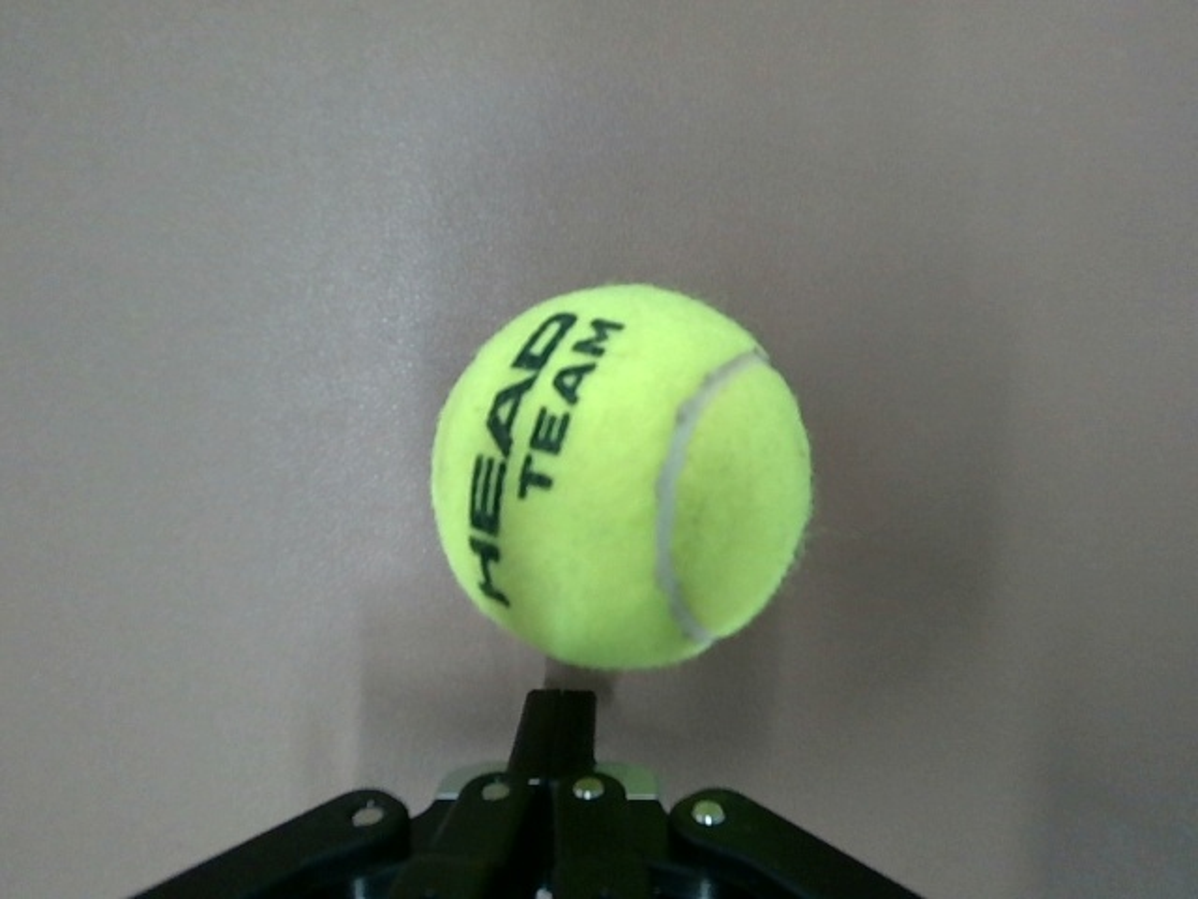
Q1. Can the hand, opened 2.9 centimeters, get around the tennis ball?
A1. no

